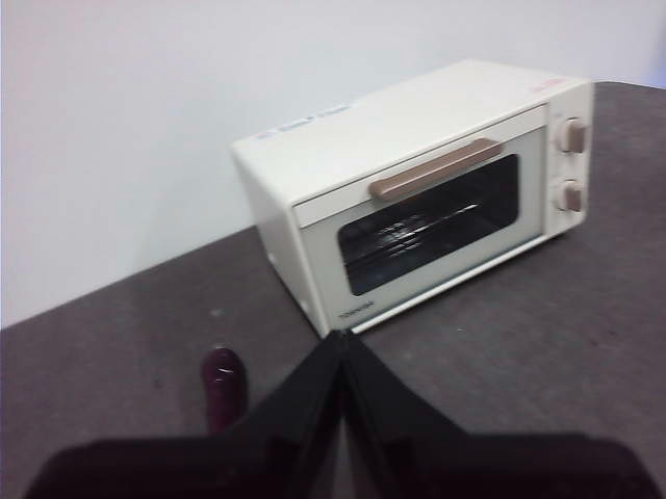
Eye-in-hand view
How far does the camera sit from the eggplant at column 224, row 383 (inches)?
19.3 in.
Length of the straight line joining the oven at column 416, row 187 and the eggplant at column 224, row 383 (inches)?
11.0 in.
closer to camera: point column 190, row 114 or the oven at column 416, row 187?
The oven at column 416, row 187.
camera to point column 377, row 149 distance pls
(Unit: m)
0.470 m.
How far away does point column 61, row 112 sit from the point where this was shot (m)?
0.643 m.
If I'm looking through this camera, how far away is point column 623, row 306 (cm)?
50.3 cm.
